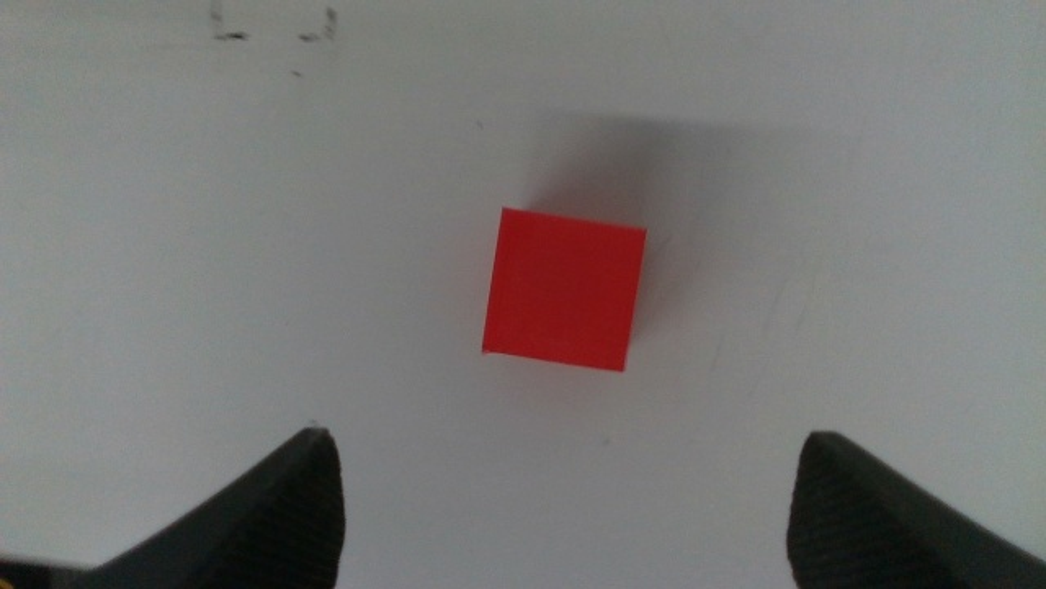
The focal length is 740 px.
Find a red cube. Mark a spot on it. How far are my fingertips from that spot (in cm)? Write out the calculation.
Where the fingertips would meet: pixel (557, 497), depth: about 11.9 cm
Red cube: pixel (559, 290), depth: about 25.2 cm
Ahead = object depth - fingertip depth = 25.2 - 11.9 = 13.3 cm
Right of the fingertips: about 0.9 cm
Down from the fingertips: about -3.5 cm
Straight-line distance = sqrt(ahead^2 + right^2 + down^2) = sqrt(13.3^2 + 0.9^2 + (-3.5)^2) = 13.8 cm
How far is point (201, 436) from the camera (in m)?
0.316
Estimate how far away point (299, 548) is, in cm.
10.2
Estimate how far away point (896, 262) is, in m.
0.288
